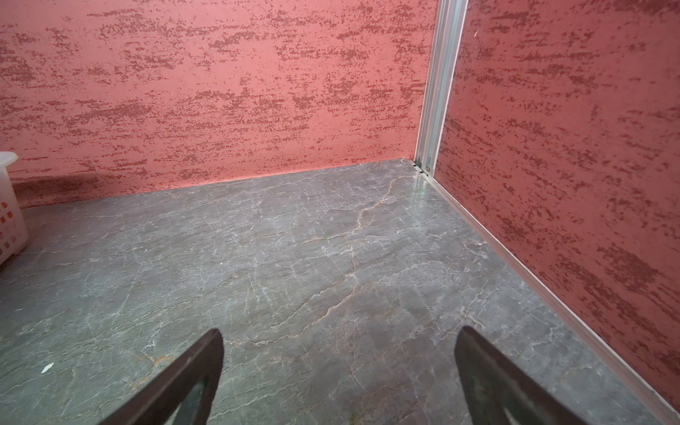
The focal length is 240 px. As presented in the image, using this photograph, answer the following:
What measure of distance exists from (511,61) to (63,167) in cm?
70.3

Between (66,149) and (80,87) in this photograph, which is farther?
(66,149)

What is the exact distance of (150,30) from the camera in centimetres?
32.9

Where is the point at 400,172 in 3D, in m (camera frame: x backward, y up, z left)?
(-0.438, 0.058, -0.117)

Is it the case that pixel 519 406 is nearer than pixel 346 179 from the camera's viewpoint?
Yes

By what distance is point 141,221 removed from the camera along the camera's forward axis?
35.4 centimetres

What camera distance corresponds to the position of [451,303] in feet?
0.764

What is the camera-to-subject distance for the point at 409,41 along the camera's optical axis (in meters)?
0.403

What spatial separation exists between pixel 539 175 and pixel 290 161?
0.389 metres

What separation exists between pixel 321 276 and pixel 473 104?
1.137 ft

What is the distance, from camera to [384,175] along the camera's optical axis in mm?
432

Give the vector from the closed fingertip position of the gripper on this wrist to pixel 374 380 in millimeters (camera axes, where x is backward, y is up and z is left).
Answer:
(-91, -76, -31)

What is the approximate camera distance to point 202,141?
0.421 metres

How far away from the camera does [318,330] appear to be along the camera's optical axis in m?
0.217

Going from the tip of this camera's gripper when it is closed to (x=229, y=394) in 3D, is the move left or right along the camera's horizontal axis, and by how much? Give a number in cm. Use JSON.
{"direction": "left", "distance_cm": 8.0}

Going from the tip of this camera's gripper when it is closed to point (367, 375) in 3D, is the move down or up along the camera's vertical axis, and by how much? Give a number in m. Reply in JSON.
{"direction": "down", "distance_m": 0.074}

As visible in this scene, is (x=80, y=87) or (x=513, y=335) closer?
(x=513, y=335)

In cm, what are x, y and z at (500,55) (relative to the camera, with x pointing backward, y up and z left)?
(-32.1, 19.1, -22.2)

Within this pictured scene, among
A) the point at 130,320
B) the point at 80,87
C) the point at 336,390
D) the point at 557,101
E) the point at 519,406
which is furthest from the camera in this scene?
the point at 80,87

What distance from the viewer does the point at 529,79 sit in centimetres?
28.7

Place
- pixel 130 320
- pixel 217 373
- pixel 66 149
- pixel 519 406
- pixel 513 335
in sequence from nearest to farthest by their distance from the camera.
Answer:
pixel 519 406, pixel 217 373, pixel 513 335, pixel 130 320, pixel 66 149

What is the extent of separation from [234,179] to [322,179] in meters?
0.176

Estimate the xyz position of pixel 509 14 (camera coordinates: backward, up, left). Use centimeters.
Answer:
(-30.0, 22.8, -22.0)

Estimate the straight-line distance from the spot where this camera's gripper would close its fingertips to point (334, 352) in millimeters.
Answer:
126

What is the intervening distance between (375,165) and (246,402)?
1.256ft

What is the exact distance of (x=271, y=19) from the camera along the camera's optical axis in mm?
349

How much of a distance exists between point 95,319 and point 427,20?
1.876ft
